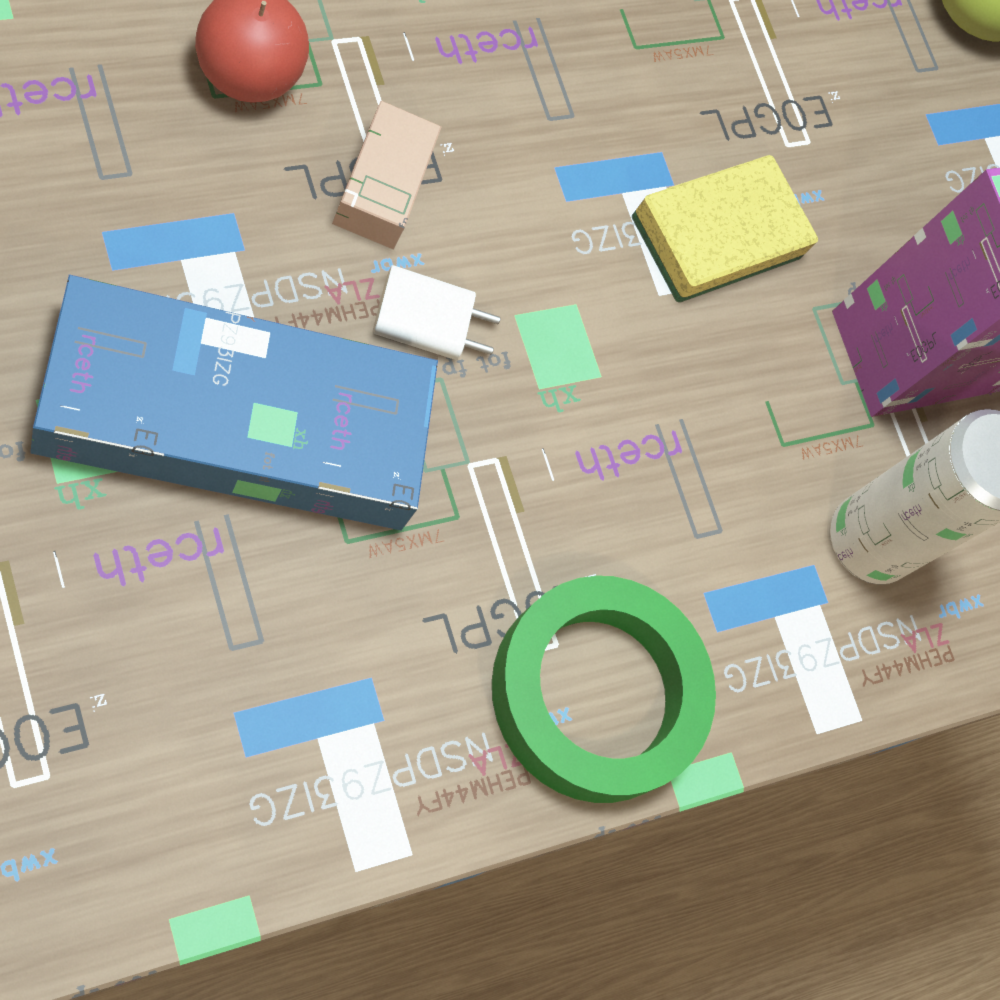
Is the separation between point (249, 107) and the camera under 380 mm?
No.

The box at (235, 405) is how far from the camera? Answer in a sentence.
The camera sees the box at (235, 405) at a depth of 817 mm.

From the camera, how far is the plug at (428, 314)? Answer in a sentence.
From where the picture was taken, the plug at (428, 314) is about 888 mm away.

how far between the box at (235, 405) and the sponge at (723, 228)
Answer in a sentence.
The distance of the box at (235, 405) from the sponge at (723, 228) is about 307 mm.

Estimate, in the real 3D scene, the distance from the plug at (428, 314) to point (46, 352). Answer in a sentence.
The distance separating the plug at (428, 314) and point (46, 352) is roughly 197 mm.

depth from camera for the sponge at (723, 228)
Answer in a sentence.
The camera sees the sponge at (723, 228) at a depth of 950 mm.

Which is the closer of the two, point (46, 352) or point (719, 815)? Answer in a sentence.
Of point (46, 352) and point (719, 815), nearest the camera position is point (46, 352).

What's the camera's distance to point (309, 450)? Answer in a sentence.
The range from the camera to point (309, 450) is 820 mm.

